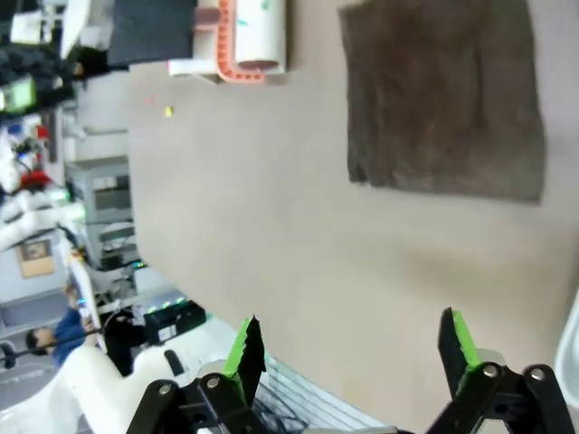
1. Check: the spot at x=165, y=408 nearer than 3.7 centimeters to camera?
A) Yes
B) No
B
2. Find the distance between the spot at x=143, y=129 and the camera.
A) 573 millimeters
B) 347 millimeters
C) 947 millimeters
A
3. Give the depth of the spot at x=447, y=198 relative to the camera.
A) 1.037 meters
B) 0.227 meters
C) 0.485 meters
B
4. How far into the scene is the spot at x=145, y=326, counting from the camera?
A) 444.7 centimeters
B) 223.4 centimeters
B
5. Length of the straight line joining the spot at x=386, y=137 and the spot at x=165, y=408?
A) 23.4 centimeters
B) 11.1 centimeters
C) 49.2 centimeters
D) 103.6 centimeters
A
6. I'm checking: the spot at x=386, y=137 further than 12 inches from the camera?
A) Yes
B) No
B
